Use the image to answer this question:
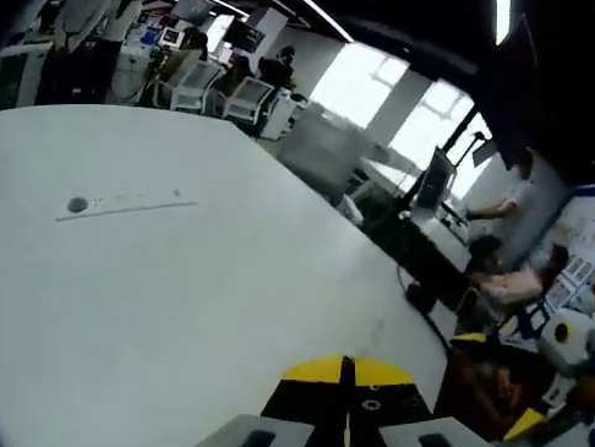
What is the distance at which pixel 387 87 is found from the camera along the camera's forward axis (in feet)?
14.218

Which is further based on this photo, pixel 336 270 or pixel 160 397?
pixel 336 270

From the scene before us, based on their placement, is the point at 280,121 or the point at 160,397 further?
the point at 280,121

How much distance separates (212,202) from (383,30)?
448.5cm

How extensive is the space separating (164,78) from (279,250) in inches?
103.25

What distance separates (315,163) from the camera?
1468mm

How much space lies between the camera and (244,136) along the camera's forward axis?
39.49 inches

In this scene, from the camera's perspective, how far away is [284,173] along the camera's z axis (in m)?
0.865

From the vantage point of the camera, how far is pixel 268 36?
16.450 feet

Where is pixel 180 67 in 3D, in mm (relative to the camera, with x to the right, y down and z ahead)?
(-1215, -1484, 2005)

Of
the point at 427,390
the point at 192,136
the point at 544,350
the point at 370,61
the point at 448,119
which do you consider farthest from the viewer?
the point at 370,61

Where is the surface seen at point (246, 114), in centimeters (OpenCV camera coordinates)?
(-65.6, -129.9, 290.2)

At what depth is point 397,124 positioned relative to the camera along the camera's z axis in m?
4.320

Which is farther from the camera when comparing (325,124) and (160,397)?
(325,124)

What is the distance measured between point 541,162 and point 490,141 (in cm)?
313.7

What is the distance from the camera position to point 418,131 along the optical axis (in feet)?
13.528

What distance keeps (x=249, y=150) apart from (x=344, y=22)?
4687 millimetres

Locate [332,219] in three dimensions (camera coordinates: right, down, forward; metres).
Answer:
(0.099, -0.010, 0.735)

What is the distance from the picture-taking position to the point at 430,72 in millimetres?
3804

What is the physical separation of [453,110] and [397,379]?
16.297ft

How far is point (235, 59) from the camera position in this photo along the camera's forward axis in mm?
2798

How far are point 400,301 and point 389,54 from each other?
534.7cm

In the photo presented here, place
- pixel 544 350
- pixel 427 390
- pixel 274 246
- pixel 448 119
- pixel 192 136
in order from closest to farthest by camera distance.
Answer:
pixel 544 350
pixel 427 390
pixel 274 246
pixel 192 136
pixel 448 119
